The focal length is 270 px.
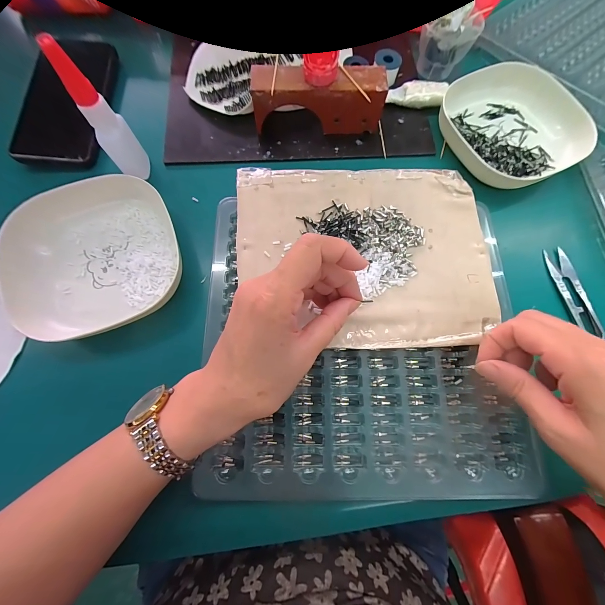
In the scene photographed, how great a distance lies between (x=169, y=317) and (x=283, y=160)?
20.3 centimetres

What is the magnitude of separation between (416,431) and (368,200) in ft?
0.688

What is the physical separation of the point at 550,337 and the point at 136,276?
0.322 metres

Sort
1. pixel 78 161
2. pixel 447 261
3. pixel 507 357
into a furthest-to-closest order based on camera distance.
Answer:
1. pixel 78 161
2. pixel 447 261
3. pixel 507 357

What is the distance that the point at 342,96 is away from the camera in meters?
0.266

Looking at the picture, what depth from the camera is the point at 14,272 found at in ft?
0.744

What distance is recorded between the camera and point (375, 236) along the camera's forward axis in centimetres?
24.7

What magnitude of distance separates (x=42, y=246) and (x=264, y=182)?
0.208m

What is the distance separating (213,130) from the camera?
30.0 centimetres

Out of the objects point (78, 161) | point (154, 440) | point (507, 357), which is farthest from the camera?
point (78, 161)

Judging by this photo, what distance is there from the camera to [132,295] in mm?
247

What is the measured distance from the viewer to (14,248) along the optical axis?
230 mm

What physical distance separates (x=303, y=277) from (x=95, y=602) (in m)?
1.241

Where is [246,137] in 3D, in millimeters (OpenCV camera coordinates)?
(-62, -181, 299)

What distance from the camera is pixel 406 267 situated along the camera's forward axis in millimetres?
242

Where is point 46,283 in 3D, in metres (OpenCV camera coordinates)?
(-0.227, -0.017, 0.241)

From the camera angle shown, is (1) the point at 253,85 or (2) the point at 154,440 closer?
(2) the point at 154,440

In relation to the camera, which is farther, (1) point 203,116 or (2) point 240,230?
(1) point 203,116

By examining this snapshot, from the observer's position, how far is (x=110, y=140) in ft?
0.775

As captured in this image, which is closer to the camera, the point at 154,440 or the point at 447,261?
the point at 154,440

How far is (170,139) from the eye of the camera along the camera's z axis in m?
0.295

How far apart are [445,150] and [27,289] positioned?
430 mm

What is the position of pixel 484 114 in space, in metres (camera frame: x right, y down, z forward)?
(0.214, -0.221, 0.319)
